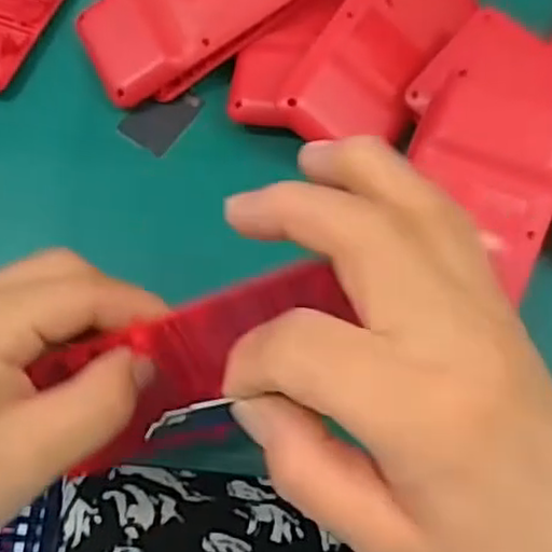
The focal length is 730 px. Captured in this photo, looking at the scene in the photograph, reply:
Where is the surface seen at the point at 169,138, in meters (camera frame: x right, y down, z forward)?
(-0.053, -0.069, 0.359)

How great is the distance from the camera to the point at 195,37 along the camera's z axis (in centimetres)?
35.0

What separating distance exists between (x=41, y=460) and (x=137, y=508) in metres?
0.33

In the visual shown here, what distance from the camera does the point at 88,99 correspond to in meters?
0.37

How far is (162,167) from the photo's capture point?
357 mm

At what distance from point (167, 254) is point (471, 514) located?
0.23 m

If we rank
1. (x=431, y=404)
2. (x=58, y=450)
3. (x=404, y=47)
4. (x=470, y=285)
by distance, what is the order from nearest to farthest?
(x=431, y=404) < (x=470, y=285) < (x=58, y=450) < (x=404, y=47)

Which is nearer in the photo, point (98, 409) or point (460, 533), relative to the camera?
point (460, 533)

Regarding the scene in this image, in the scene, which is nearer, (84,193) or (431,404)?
(431,404)

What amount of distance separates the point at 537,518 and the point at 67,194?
10.51 inches

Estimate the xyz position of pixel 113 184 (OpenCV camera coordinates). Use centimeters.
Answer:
(-8.1, -4.5, 35.8)

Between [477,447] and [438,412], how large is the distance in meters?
0.01

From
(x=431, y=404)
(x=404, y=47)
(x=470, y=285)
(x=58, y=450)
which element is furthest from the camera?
(x=404, y=47)

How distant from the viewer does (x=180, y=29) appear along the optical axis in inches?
13.85

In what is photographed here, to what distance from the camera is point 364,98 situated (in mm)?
335

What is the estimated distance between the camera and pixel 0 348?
20.0 centimetres

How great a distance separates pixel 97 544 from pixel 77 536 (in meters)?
0.02

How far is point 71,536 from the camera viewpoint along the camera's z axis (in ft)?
1.70

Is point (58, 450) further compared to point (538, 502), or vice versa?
point (58, 450)

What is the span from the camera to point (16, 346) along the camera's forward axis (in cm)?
20.3

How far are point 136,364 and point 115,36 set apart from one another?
198 mm

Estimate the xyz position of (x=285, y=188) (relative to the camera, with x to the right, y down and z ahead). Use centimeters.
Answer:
(0.2, -2.3, 19.1)

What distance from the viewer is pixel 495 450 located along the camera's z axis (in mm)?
164
